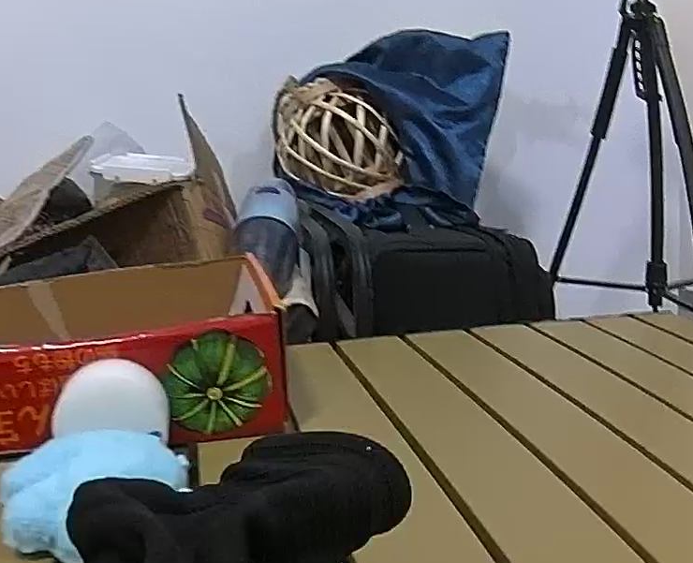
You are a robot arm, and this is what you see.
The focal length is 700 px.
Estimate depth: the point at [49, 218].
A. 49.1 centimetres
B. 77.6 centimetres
B
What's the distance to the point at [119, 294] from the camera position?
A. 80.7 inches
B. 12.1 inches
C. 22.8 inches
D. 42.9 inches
C
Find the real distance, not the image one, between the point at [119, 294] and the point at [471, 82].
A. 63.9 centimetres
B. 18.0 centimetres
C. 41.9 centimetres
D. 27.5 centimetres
A
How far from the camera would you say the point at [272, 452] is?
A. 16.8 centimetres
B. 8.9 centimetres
A
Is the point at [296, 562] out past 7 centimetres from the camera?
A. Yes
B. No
A
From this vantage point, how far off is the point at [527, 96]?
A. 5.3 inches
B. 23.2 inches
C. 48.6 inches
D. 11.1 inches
C
